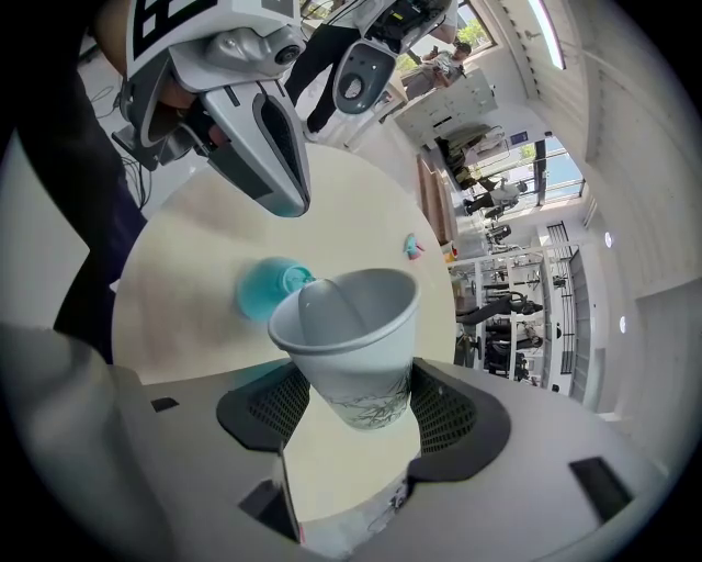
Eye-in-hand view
distance from camera to the spot at pixel (400,172)? Report lengths in feet. 7.2
distance from camera to the spot at pixel (267,250)? Report lengths in feet. 0.7
distance from camera to the spot at pixel (511,269)? Report lengths in feet. 4.6
distance from camera to the spot at pixel (442,186)? Report lengths in feet. 9.0
distance from camera to the spot at pixel (446,285)? Report lengths in feet. 2.2
distance from camera to the spot at pixel (450,212)? Report lengths in feet. 9.0
Could you estimate how far the spot at pixel (225,332) is from the camera? Report lengths in feet. 0.6
Give me the direct distance from the spot at pixel (511,269) to the spot at pixel (400,172). Report lengths in feet. 6.5
